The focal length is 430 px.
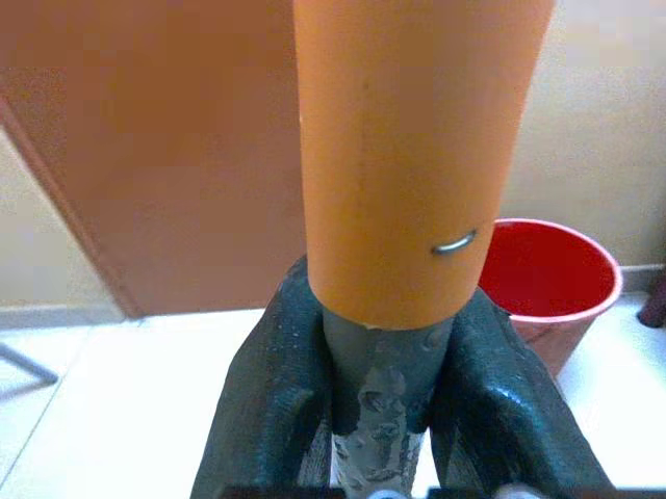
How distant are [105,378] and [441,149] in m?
1.132

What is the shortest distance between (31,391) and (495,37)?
123.5cm

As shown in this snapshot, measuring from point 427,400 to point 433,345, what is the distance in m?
0.014

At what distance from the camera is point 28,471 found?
0.843 metres

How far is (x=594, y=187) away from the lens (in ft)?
2.833

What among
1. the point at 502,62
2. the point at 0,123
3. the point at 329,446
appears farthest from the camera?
the point at 0,123

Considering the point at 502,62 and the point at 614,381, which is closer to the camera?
the point at 502,62

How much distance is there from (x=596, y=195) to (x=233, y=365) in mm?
993

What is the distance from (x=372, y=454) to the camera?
0.258 ft

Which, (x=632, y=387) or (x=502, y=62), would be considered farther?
(x=632, y=387)

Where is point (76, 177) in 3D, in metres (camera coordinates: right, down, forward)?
(-0.528, -0.148, 0.857)

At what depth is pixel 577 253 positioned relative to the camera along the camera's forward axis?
81.2 cm

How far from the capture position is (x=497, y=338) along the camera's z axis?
6.5 centimetres

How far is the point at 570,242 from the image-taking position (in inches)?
32.17

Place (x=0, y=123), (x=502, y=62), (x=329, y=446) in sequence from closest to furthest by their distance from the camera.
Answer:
1. (x=502, y=62)
2. (x=329, y=446)
3. (x=0, y=123)

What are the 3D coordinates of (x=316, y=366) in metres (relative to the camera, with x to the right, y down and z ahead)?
(-0.003, 0.017, 0.063)

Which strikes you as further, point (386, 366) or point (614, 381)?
point (614, 381)

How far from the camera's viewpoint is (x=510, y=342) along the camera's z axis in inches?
2.57

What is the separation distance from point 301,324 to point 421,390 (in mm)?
22

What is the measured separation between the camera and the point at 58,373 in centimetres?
101.2

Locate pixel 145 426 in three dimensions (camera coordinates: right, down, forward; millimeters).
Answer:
(-401, 372, 885)

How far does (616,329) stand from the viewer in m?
0.950
